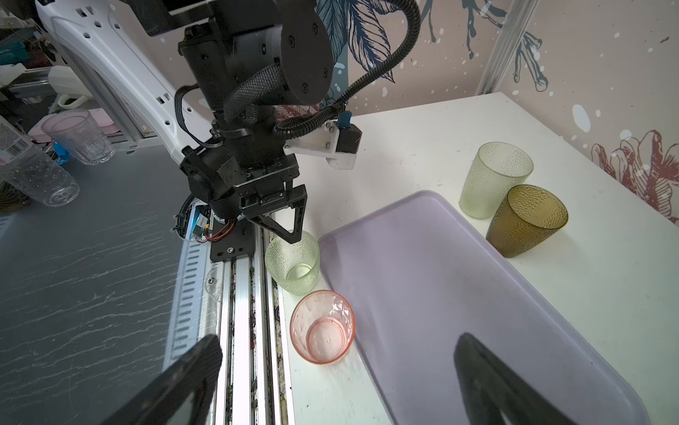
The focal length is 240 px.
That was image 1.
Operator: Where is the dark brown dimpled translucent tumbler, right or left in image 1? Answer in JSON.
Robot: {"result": "right"}
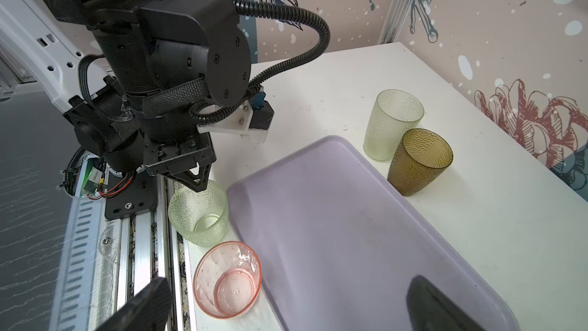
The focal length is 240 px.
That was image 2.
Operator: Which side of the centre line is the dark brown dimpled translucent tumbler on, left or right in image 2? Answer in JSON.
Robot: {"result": "right"}
